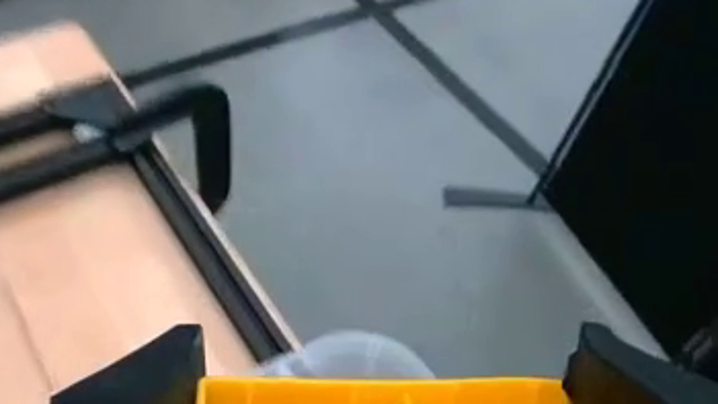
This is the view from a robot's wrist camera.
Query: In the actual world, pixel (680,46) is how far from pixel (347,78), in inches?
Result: Straight line: 38.4 inches.
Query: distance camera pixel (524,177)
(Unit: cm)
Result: That's 181.3 centimetres.
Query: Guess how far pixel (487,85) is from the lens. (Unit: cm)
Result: That's 206.5 centimetres.
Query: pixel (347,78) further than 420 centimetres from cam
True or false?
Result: False.
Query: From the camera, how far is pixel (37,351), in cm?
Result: 41.0 centimetres, roughly.
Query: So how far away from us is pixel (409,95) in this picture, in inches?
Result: Somewhere near 78.4 inches.
